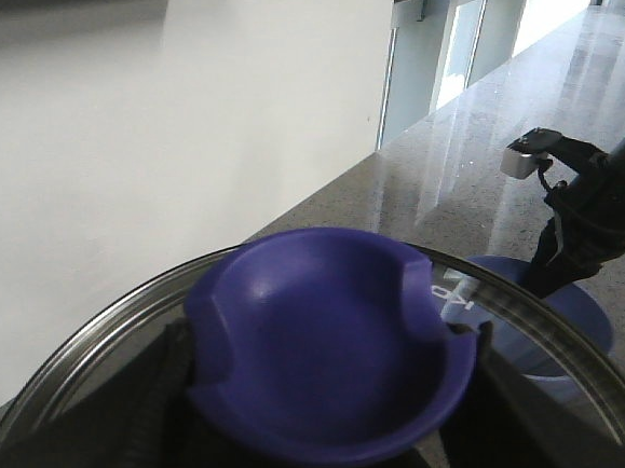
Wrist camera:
pixel [180, 143] z distance from camera: 467 millimetres
the purple knob at [328, 342] camera range: 103 millimetres
depth diff pixel [214, 239] - pixel [30, 324]: 154 millimetres
